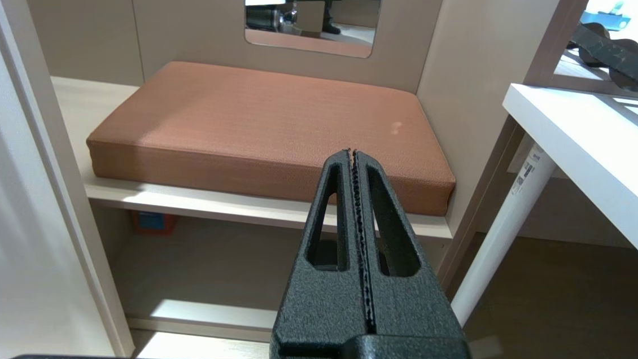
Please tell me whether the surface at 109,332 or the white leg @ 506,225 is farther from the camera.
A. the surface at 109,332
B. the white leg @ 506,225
A

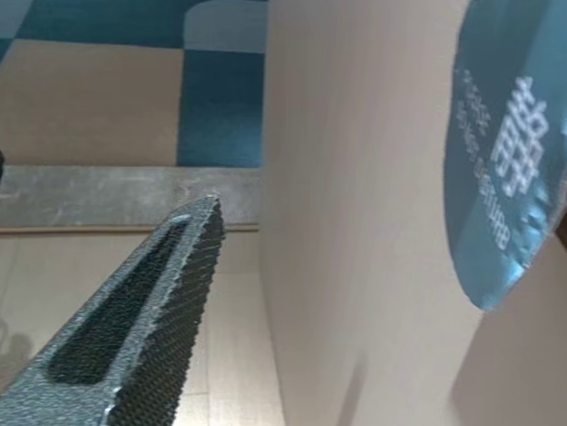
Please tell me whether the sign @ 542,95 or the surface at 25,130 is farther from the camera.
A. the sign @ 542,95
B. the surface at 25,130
B

